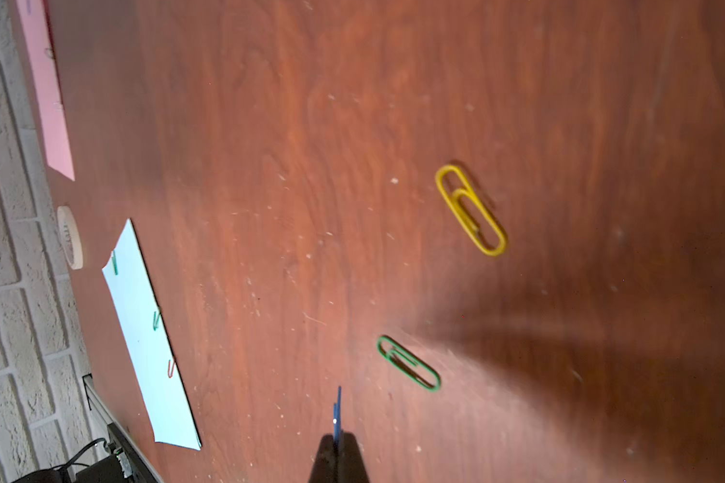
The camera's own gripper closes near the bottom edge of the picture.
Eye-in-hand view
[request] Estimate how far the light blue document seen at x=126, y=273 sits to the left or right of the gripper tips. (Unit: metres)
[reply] Roughly 0.226 metres to the left.
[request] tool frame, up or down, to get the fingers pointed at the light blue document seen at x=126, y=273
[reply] Shift down.
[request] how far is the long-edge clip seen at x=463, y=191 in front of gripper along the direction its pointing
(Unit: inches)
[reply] 1.3 inches ahead.
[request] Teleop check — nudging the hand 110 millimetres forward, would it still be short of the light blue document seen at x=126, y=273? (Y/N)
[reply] Y
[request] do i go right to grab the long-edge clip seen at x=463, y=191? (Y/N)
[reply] Y
